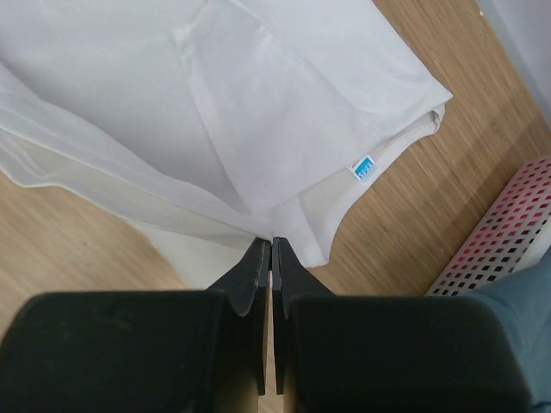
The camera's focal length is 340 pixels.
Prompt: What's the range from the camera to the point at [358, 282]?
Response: 0.319 m

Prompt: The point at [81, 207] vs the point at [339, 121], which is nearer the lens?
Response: the point at [81, 207]

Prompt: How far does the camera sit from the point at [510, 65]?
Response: 0.374 m

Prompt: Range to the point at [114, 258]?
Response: 0.249 m

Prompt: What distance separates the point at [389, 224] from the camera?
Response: 0.328 m

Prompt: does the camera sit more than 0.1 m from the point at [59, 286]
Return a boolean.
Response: true

